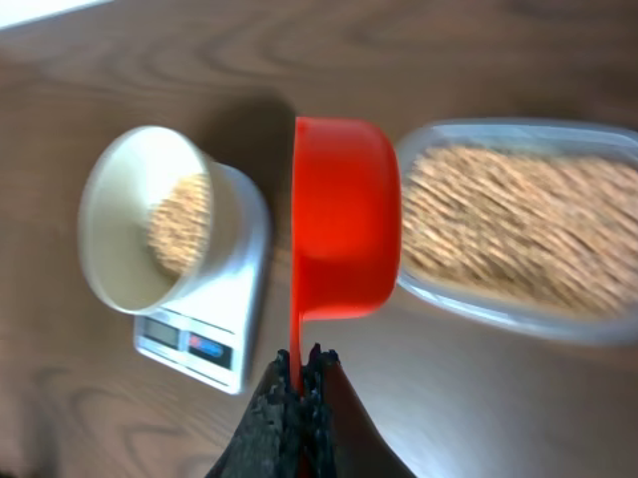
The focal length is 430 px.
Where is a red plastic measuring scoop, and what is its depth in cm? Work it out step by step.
Location: (346, 190)
Edges: (292, 253), (399, 255)
Size in the image = √((399 - 292)² + (255 - 253)²) = 107 px
Physical size ≈ 2.5 cm
Depth = focal length × physical size / size in the image = 430 × 2.5 / 107 = 10.0 cm
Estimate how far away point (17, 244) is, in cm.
69.6
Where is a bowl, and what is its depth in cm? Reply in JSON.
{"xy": [541, 137], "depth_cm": 25.1}
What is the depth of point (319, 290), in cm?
9.3
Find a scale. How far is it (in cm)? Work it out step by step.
Location: (196, 332)
Edges: (179, 370), (260, 195)
Size in the image = √((260 - 179)² + (370 - 195)²) = 193 px
Physical size ≈ 20.5 cm
Depth = focal length × physical size / size in the image = 430 × 20.5 / 193 = 45.7 cm
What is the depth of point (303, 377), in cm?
7.9
